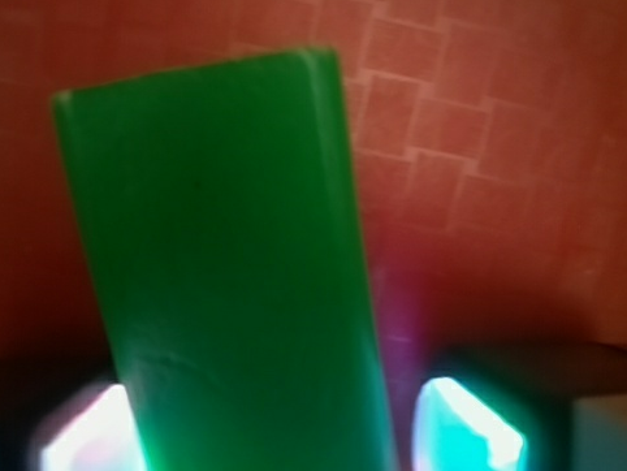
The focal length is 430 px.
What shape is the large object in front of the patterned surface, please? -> A rectangular block shape.
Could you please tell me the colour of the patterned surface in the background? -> The patterned surface is a reddish-brown colour.
What is the depth value of pixel <479, 126>? -> 6.8 centimeters.
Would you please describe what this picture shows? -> A green rectangular object is seen close up against a reddish surface with a brick-like pattern, with dark gripper parts and bright, glowing patches near the bottom edge.
